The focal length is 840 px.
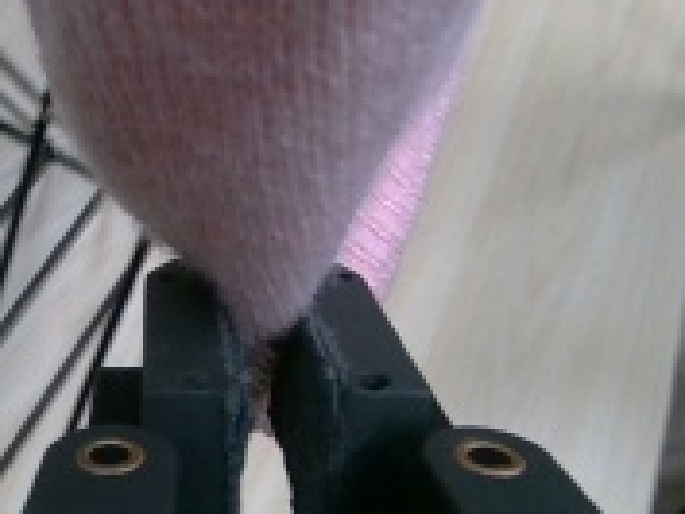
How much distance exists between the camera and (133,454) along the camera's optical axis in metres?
0.071

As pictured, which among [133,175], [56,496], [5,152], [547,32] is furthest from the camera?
[547,32]

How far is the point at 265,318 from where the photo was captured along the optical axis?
0.101m

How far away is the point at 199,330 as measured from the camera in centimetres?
8.9

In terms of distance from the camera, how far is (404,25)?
0.073 metres

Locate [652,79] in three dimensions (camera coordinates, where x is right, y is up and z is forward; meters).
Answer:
(0.168, 0.099, 0.512)

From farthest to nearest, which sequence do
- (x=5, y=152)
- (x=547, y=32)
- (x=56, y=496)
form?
1. (x=547, y=32)
2. (x=5, y=152)
3. (x=56, y=496)

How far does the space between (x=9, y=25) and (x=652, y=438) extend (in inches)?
14.15

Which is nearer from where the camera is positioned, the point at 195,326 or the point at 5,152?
the point at 195,326

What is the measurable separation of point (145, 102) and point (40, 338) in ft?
0.917

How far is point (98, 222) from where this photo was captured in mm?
367

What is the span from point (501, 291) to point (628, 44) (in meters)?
0.199

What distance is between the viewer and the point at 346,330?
9.4 cm

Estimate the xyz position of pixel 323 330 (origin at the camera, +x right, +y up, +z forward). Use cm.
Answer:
(-0.2, -0.8, 9.4)

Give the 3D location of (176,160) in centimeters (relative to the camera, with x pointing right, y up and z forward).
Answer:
(-1.7, 1.0, 8.2)

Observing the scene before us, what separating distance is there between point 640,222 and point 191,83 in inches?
16.13

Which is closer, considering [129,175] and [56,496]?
[56,496]

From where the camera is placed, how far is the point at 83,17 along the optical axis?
7.3cm

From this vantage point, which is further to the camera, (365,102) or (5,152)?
(5,152)

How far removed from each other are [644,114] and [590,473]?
0.215 metres

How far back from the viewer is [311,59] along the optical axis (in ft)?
0.242

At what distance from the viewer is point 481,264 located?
41.4cm
